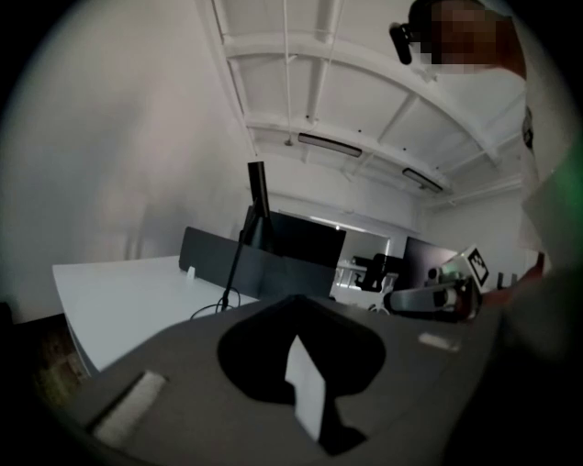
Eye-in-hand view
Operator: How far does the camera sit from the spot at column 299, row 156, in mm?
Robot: Around 3477 millimetres
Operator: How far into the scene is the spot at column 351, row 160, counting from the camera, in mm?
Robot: Around 3133 millimetres
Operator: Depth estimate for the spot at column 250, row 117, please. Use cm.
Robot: Around 231.6 centimetres
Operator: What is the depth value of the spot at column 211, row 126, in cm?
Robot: Around 155.2 centimetres
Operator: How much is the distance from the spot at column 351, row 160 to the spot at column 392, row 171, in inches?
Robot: Around 45.0 inches
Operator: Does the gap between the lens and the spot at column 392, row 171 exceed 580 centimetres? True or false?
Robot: False
